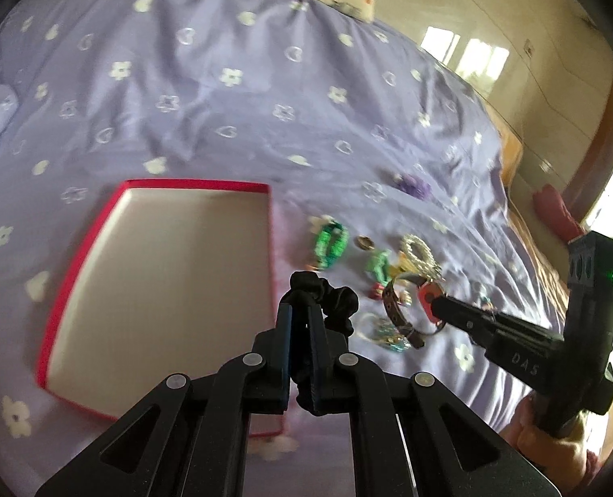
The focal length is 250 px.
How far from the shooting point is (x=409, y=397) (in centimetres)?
6.4

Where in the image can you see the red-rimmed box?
(266,226)

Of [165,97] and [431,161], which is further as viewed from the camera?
[431,161]

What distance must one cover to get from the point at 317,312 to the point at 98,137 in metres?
0.481

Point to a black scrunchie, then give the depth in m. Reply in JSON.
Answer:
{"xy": [334, 302], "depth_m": 0.133}

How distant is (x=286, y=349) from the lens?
8.3 cm

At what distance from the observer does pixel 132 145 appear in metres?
0.322

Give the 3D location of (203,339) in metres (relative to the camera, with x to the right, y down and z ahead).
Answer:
(-0.087, 0.078, 0.190)

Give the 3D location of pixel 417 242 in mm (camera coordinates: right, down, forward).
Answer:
(172, -9, 360)

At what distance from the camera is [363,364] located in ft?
0.244

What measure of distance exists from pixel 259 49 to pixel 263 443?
620 millimetres

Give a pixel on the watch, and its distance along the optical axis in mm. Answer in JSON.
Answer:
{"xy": [394, 310], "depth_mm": 165}

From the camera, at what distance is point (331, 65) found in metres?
0.455

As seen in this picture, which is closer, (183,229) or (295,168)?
(183,229)

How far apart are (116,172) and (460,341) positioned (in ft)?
1.783

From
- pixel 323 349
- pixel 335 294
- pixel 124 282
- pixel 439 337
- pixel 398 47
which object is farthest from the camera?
pixel 398 47

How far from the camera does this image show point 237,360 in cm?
7.6

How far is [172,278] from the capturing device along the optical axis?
0.726 ft

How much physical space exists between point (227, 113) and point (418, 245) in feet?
1.382

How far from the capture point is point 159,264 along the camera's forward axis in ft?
0.746
